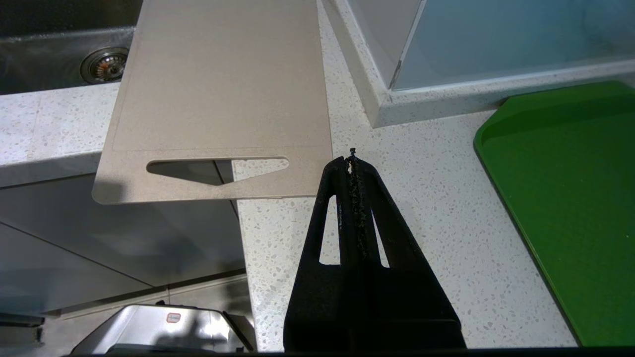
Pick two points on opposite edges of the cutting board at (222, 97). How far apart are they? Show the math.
Actual span: about 24.9 cm
Opposite edges: (116, 102), (325, 94)
Span in the image = sqrt((325 - 116)^2 + (102 - 94)^2) = 209 px
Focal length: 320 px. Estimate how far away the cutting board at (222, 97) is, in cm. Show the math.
Depth = focal length * actual span / span in the image = 320 * 24.9 / 209 = 38.1 cm
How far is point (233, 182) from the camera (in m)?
0.33
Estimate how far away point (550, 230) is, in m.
0.33
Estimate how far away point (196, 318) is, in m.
0.79
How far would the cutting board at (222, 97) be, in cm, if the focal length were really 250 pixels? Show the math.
Depth = focal length * actual span / span in the image = 250 * 24.9 / 209 = 29.8 cm
